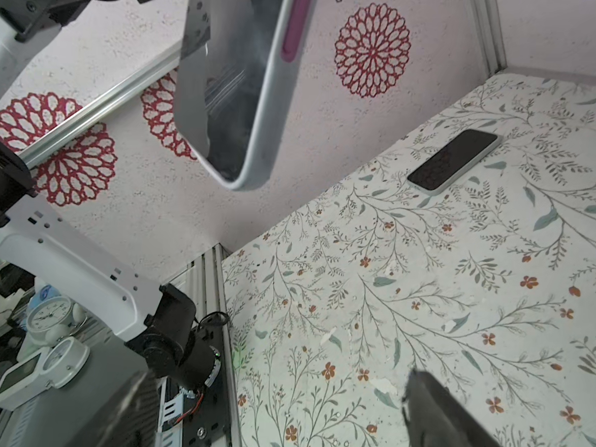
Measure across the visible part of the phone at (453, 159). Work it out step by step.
Physical span ≈ 15.1 cm
Opposite edges: (418, 188), (487, 132)
Apparent span = √((487 − 418)² + (188 − 132)²) = 89 px
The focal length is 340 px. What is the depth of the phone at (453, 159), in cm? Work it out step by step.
Depth = focal length × physical span ÷ apparent span = 340 × 15.1 ÷ 89 = 57.7 cm
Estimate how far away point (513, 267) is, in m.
0.40
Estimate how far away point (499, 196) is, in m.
0.49
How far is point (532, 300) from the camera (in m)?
0.37
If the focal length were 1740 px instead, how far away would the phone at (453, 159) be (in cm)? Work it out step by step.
Depth = focal length × physical span ÷ apparent span = 1740 × 15.1 ÷ 89 = 295.2 cm
